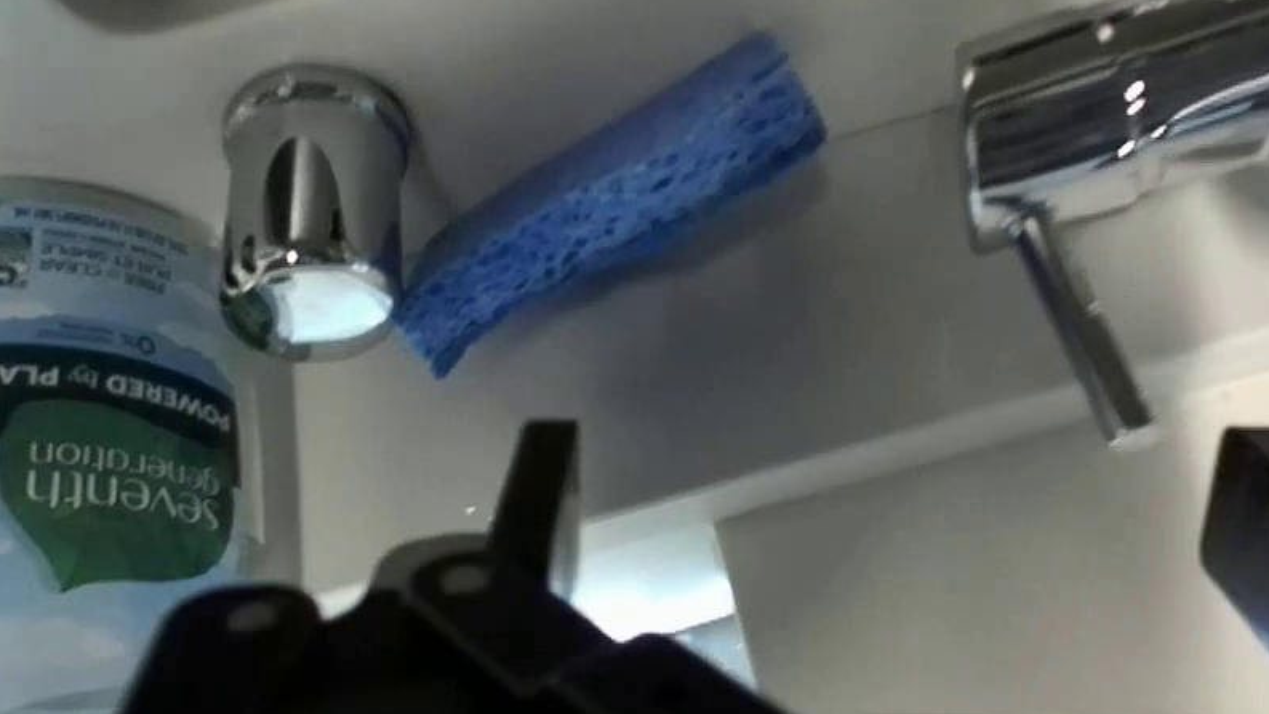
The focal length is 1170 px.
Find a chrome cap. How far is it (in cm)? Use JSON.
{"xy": [317, 208], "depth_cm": 27.4}
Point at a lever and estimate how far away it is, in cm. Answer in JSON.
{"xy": [1088, 328], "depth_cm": 24.4}
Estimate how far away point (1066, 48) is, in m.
0.261
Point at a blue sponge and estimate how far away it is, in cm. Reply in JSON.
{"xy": [616, 204], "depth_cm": 26.8}
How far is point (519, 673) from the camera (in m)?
0.098
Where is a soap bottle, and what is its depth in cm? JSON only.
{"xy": [71, 449], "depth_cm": 25.9}
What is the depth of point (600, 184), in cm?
26.7
